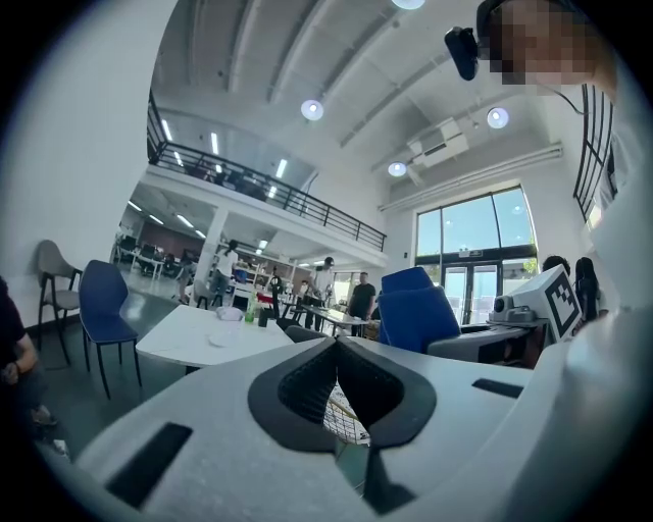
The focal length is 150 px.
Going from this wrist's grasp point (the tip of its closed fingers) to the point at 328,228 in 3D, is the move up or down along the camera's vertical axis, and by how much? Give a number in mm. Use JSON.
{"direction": "up", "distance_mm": 959}

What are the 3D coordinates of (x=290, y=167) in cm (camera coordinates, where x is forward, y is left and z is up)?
(556.7, 166.3, 378.2)

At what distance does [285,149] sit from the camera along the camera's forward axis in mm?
4053

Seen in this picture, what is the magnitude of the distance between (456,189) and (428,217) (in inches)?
54.35

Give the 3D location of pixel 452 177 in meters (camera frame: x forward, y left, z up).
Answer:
(3.612, -3.648, 2.518)

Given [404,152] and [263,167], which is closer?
[404,152]

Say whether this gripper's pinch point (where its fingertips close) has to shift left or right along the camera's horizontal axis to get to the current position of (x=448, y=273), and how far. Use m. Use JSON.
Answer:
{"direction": "right", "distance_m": 3.307}

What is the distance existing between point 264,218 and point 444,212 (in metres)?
5.423

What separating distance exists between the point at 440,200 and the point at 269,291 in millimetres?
5781

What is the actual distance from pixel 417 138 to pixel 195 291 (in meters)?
5.670

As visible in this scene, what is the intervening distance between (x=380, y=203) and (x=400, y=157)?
2.001 meters

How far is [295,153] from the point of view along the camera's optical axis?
423.4 cm

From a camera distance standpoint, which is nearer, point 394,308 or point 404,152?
point 394,308

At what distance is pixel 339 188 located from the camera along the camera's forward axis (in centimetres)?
516.0

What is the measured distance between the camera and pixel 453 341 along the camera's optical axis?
0.363 ft

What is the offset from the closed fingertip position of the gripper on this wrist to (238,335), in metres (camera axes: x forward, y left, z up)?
(0.573, 0.491, -0.336)

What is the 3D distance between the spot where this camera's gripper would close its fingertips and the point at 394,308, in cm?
5.8

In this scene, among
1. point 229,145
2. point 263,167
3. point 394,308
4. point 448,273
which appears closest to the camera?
point 394,308

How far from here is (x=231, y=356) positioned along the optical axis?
1.549 ft

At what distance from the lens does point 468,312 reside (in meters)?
2.998

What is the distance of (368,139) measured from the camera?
13.900 ft

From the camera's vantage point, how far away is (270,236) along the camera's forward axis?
15.914 feet

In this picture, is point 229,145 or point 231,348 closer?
point 231,348

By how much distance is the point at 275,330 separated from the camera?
36.52 inches

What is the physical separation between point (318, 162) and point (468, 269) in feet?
18.265

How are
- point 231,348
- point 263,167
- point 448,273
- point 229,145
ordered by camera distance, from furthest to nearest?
point 263,167 > point 229,145 > point 448,273 > point 231,348

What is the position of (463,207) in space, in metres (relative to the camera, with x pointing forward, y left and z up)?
(3.737, -4.054, 1.650)
